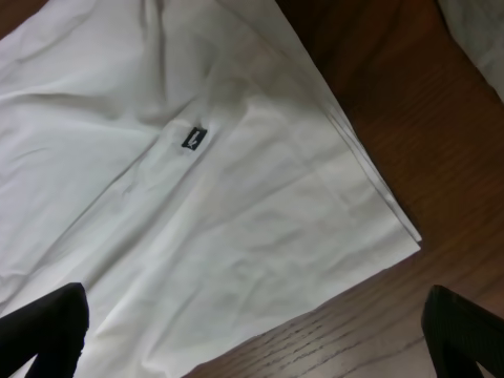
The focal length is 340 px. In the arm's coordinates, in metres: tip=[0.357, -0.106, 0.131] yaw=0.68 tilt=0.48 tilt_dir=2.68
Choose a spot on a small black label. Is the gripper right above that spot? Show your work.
Small black label: at (195, 137)
Where the gripper would land: (298, 240)
Gap right in the picture ≈ -0.074 m
Gap up in the picture ≈ 0.072 m
Picture right, in the arm's axes = (cos(yaw), sin(yaw)) = (cos(0.68), sin(0.68)) = (0.778, 0.629)
Picture up, in the arm's axes = (-sin(yaw), cos(yaw)) = (-0.629, 0.778)
Move = gap right × picture right + gap up × picture up = -0.074 × (0.778, 0.629) + 0.072 × (-0.629, 0.778) = (-0.103, 0.009) m
Target = tip + move = (0.357, -0.106) + (-0.103, 0.009) = (0.254, -0.097) m
Distance to move = √((-0.103)² + 0.009²) = 0.103 m
Lined up (within 0.02 m)? 0.103 ≥ 0.02, so no
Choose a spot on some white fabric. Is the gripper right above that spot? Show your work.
White fabric: at (211, 237)
Where the gripper would land: (298, 240)
Gap right in the picture ≈ -0.062 m
Gap up in the picture ≈ -0.001 m
Picture right, in the arm's axes = (cos(yaw), sin(yaw)) = (cos(0.68), sin(0.68)) = (0.778, 0.629)
Picture up, in the arm's axes = (-sin(yaw), cos(yaw)) = (-0.629, 0.778)
Move = gap right × picture right + gap up × picture up = -0.062 × (0.778, 0.629) + (-0.001) × (-0.629, 0.778) = (-0.048, -0.040) m
Target = tip + move = (0.357, -0.106) + (-0.048, -0.040) = (0.309, -0.146) m
Distance to move = √((-0.048)² + (-0.040)²) = 0.062 m
Lined up (within 0.02 m)? 0.062 ≥ 0.02, so no
